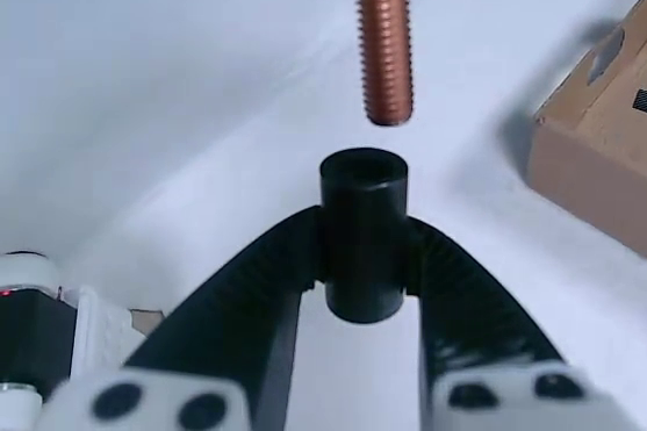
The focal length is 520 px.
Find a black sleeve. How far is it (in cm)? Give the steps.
Pixel: (362, 221)
Edges: (364, 147), (368, 323)
Apparent size = sqrt((368 - 364)^2 + (323 - 147)^2) = 176 px
Real size: about 4.7 cm
Distance = focal length * real size / apparent size = 520 * 4.7 / 176 = 13.9 cm
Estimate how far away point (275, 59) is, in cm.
42.0
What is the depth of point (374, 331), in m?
0.285
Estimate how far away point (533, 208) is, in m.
0.317
